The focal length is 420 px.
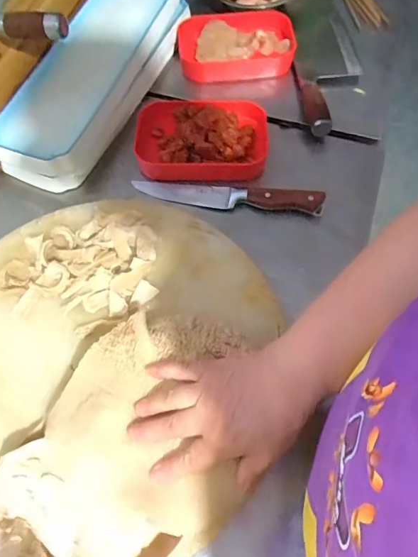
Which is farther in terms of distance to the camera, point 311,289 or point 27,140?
point 27,140

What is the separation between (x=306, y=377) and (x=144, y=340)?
16.5cm

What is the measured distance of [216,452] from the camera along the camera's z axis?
13.72 inches

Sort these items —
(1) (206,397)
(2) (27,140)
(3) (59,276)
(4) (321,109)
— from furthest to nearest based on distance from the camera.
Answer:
(4) (321,109) → (2) (27,140) → (3) (59,276) → (1) (206,397)

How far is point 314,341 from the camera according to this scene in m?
0.33

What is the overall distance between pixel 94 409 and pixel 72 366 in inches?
2.80

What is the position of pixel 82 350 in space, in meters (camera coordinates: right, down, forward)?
(-0.139, 0.079, 0.456)

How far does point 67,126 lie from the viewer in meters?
0.61

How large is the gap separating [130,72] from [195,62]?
4.28 inches

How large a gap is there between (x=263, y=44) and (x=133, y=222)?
0.43 m

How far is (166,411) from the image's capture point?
1.247 ft

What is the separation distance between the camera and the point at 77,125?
618 mm

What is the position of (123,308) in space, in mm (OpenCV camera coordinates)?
(-96, 33, 466)

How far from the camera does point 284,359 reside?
1.114ft

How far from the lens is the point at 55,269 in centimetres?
48.5

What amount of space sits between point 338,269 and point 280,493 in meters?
0.26

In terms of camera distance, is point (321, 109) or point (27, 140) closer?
point (27, 140)

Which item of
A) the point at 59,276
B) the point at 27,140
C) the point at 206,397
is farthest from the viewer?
the point at 27,140

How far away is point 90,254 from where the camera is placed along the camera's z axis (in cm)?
48.7

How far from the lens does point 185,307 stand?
1.590 feet

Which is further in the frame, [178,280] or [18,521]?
[178,280]

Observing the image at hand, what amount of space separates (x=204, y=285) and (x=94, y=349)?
0.492 feet

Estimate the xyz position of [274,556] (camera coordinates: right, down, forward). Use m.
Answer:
(0.064, 0.275, 0.422)
